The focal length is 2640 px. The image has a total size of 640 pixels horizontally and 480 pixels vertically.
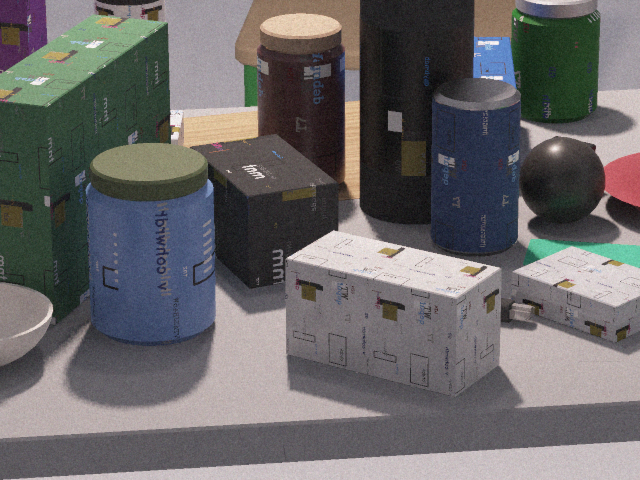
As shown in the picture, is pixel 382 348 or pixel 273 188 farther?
pixel 273 188

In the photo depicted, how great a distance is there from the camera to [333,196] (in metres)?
1.922

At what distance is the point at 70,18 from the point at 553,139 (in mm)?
3624

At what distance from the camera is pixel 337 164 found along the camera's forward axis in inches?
82.56

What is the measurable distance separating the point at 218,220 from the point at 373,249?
19.7 centimetres

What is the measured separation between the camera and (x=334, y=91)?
2072mm

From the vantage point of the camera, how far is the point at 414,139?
2.013 metres

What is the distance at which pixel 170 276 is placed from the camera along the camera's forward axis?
1.804m

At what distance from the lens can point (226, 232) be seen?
1.947m

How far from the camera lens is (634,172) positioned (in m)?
2.109

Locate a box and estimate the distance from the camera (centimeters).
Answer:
(582, 292), 184.0 centimeters

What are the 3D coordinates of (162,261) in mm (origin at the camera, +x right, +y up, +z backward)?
(-107, -15, -1798)

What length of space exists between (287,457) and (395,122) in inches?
14.96

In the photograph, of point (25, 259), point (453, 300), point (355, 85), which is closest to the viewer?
point (453, 300)

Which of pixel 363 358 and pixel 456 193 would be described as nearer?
pixel 363 358

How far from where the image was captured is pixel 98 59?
189.6 centimetres

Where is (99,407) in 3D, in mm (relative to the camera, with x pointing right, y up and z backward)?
(-145, -110, -1734)

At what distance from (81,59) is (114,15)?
30.5 cm
